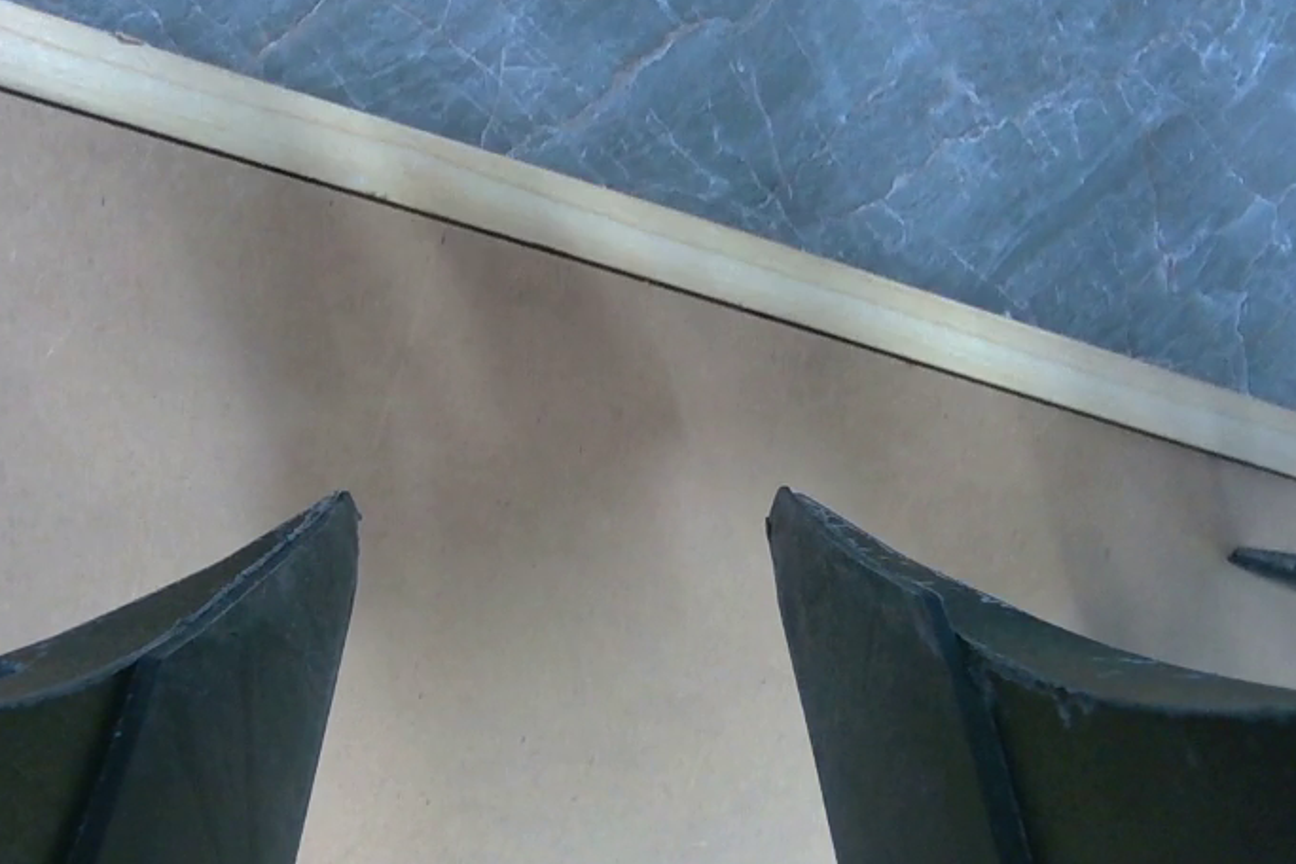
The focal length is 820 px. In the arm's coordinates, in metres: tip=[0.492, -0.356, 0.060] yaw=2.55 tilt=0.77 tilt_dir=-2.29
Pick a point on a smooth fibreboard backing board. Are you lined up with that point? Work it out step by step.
Smooth fibreboard backing board: at (124, 340)
Going straight down, the gripper lands at: (544, 474)
Offset right in the picture ≈ -0.087 m
Offset up in the picture ≈ 0.032 m
Picture right, in the arm's axes = (cos(yaw), sin(yaw)) = (cos(2.55), sin(2.55)) = (-0.830, 0.558)
Picture up, in the arm's axes = (-sin(yaw), cos(yaw)) = (-0.558, -0.830)
Move = offset right × picture right + offset up × picture up = -0.087 × (-0.830, 0.558) + 0.032 × (-0.558, -0.830) = (0.054, -0.075) m
New position = tip + move = (0.492, -0.356) + (0.054, -0.075) = (0.546, -0.431) m
Distance to move = √(0.054² + (-0.075)²) = 0.092 m
Lined up (within 0.02 m)? 0.092 ≥ 0.02, so no
